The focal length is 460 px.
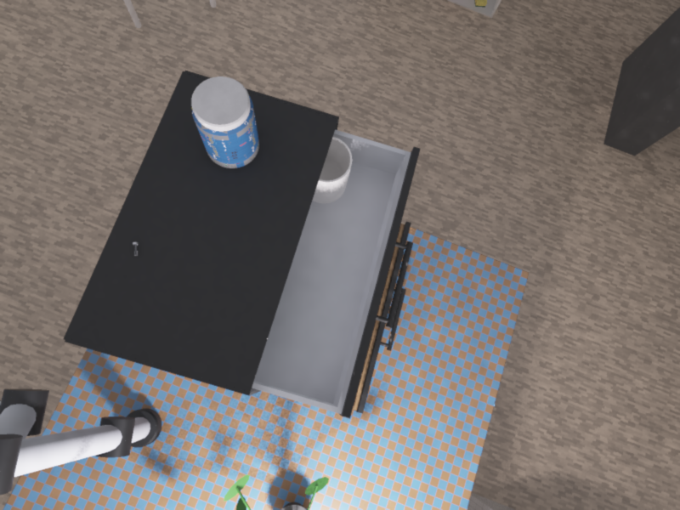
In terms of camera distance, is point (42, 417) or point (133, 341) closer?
point (133, 341)

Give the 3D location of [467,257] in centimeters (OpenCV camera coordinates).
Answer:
(33.4, 0.8, 120.4)

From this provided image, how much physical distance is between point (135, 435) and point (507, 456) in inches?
60.44

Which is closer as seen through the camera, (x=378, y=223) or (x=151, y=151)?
(x=151, y=151)

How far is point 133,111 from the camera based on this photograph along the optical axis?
212.2cm

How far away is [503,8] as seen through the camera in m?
2.471

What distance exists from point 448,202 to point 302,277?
1.490m

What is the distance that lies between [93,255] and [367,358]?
145.0 centimetres

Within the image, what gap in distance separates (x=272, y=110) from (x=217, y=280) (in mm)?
298

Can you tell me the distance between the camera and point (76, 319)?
0.650 m

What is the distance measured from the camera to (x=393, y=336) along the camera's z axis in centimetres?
107.1

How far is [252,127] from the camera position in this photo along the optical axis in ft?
2.166

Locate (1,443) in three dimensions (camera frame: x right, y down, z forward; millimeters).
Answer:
(-421, 234, 569)

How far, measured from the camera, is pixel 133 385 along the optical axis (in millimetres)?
1051

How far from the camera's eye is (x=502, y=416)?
75.67 inches

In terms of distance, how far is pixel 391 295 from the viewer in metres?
1.049

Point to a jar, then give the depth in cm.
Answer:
[225, 121], 61.0 cm

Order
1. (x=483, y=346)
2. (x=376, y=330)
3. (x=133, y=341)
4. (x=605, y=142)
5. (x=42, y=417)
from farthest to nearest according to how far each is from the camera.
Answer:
(x=605, y=142) → (x=483, y=346) → (x=376, y=330) → (x=42, y=417) → (x=133, y=341)
